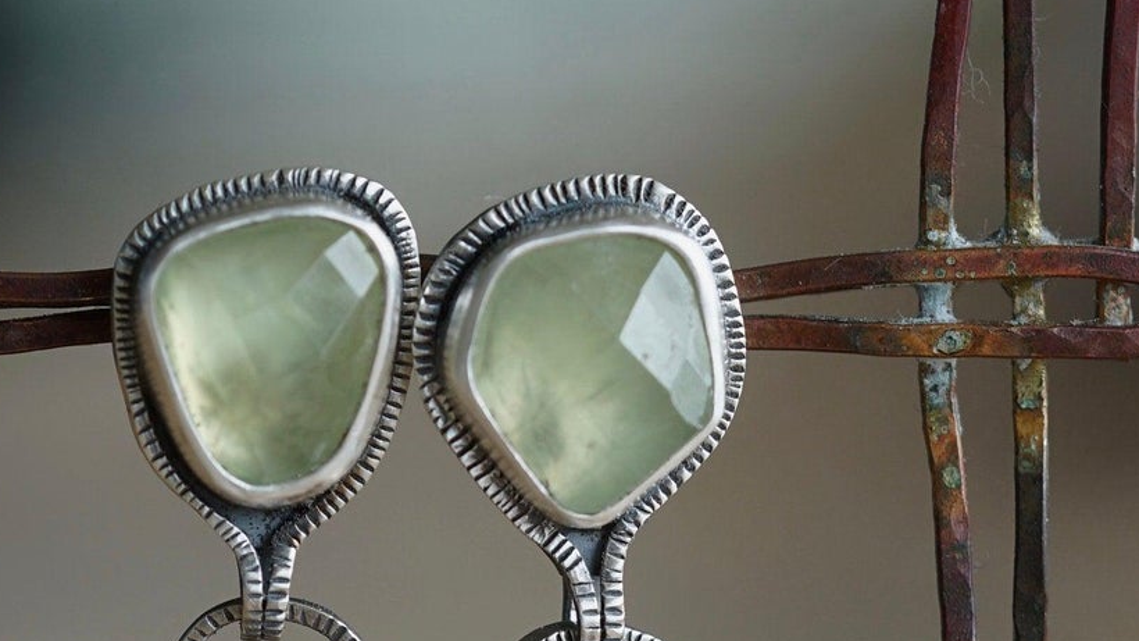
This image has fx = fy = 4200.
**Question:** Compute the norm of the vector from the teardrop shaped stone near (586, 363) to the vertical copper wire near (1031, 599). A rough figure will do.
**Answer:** 1 inch

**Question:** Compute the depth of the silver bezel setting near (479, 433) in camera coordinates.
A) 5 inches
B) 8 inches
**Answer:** B

